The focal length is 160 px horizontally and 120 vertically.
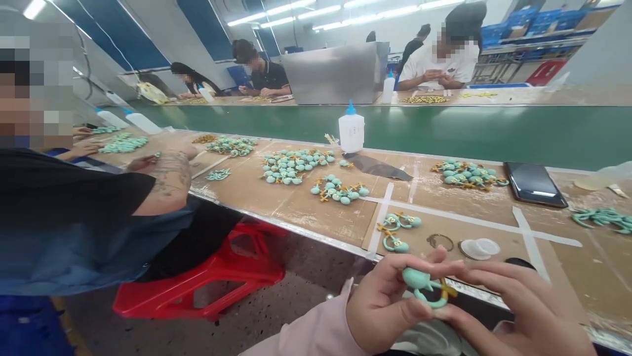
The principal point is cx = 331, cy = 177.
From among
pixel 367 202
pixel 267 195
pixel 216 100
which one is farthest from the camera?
pixel 216 100

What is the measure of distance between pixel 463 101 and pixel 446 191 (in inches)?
34.61

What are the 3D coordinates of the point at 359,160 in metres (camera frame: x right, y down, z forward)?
(0.092, -0.074, 0.523)

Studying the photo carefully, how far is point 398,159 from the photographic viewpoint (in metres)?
0.499

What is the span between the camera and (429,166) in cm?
46.6

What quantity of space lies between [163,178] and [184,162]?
11.0 centimetres

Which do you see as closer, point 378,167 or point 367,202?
point 367,202

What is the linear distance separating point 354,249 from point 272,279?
2.806 ft

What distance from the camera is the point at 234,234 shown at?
0.912 m

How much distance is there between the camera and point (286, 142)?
0.694 m

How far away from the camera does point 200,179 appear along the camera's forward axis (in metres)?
0.563

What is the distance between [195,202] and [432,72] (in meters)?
1.513

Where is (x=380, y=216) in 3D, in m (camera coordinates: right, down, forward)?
(0.106, 0.114, 0.347)

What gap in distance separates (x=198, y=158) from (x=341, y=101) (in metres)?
0.941

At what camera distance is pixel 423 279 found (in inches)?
5.84

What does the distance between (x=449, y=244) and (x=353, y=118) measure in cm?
46.6

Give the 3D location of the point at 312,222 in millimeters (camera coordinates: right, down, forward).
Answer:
(-45, 137, 361)

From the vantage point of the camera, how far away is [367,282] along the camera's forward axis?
17.2 centimetres

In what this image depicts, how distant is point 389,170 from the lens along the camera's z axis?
463 mm

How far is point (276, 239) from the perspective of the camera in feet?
3.412

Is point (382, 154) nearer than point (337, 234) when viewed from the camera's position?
No

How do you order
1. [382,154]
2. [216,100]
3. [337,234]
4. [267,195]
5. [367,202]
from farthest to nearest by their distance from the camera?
[216,100], [382,154], [267,195], [367,202], [337,234]

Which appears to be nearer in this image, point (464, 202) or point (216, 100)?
point (464, 202)
